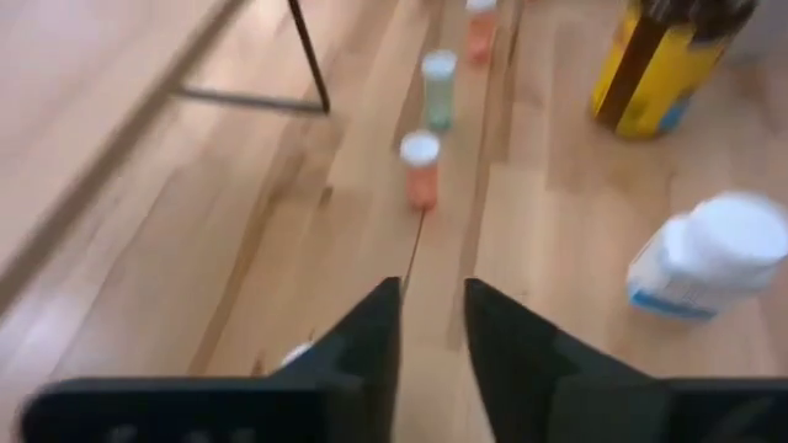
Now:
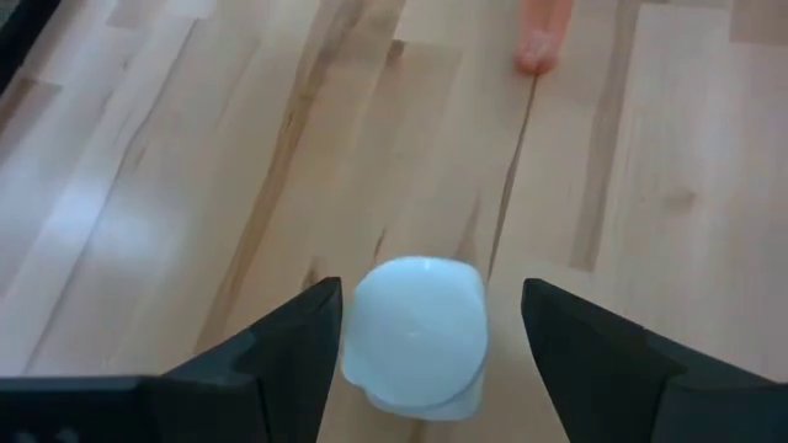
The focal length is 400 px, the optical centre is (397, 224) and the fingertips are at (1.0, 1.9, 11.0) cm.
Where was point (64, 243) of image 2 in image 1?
[40, 361]
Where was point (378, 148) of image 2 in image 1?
[312, 264]
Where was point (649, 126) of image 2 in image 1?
[498, 246]
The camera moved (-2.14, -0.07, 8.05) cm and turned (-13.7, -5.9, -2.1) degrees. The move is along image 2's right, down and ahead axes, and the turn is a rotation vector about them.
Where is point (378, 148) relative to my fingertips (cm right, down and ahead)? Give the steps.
Same point in image 1: (312, 264)
Lens distortion: small
Without the rotation = (312, 264) rotated by (13.7, 5.9, 2.1) degrees = (354, 166)
Shift in x = 354 - 378 = -24 px
Pixels from centre = 354 - 397 = -43 px
Depth = (focal length * move right - pixels from centre * move ahead) / shift = (400 * (-2.14) - (-43) * 8.05) / (-24) = (-856 - (-346.15)) / (-24) = -509.85 / (-24) = 21.2 cm
Right of the camera = (x - centre x) * depth / focal length = (378 - 397) * 21.2 / 400 = -1.0 cm
Down from the camera = (y - centre y) * depth / focal length = (148 - 224) * 21.2 / 400 = -4.0 cm
Offset = (right, down, depth) - fingertips = (-1.0, -4.0, 21.2) - (1.0, 1.9, 11.0) = (-2.0, -5.9, 10.2) cm
Would closing now pinch that exact spot? no
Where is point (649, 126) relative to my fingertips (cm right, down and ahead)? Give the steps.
Same point in image 1: (498, 246)
Lens distortion: small
Without the rotation = (498, 246) rotated by (13.7, 5.9, 2.1) degrees = (546, 153)
Shift in x = 546 - 649 = -103 px
Pixels from centre = 546 - 397 = 149 px
Depth = (focal length * move right - pixels from centre * move ahead) / shift = (400 * (-2.14) - 149 * 8.05) / (-103) = (-856 - 1199.45) / (-103) = -2055.45 / (-103) = 20.0 cm
Right of the camera ≈ 12.8 cm
Down from the camera ≈ -5.0 cm
Offset = (right, down, depth) - fingertips = (12.8, -5.0, 20.0) - (1.0, 1.9, 11.0) = (11.8, -6.9, 9.0) cm
Would closing now pinch that exact spot? no
